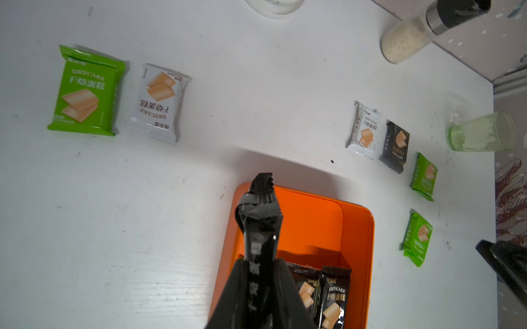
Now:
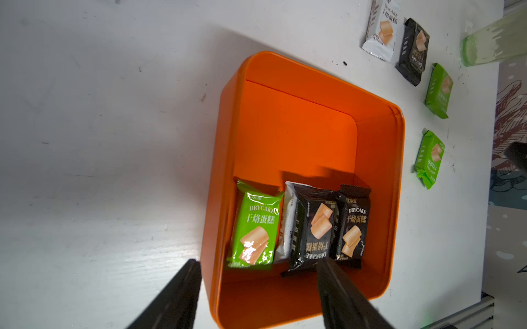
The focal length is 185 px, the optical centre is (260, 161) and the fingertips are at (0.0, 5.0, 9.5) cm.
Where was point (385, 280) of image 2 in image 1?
out of view
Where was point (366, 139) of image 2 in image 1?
[349, 225]
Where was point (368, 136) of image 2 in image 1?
[350, 223]
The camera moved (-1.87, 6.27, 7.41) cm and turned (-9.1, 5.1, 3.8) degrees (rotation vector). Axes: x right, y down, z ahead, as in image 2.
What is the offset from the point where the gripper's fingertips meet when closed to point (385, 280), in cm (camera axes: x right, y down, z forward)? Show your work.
Match in image 1: out of view, so can't triangulate
Depth ≈ 19.3 cm
Right of the camera ≈ 13.1 cm
Down from the camera ≈ 11.7 cm
From the fingertips = (right, down, depth) - fingertips = (13.1, 11.7, 19.3) - (0.0, 5.0, 9.5) = (13.1, 6.7, 9.8) cm
Between the fingers? no
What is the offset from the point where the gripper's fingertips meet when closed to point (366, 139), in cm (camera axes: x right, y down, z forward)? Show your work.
Match in image 1: (349, 225)
Lens distortion: small, but non-square pixels can throw off triangulation
Depth ≈ 23.3 cm
Right of the camera ≈ 13.3 cm
Down from the camera ≈ -2.6 cm
From the fingertips = (right, down, depth) - fingertips = (13.3, -2.6, 23.3) - (0.0, 5.0, 9.5) = (13.3, -7.6, 13.8) cm
Between the fingers? no
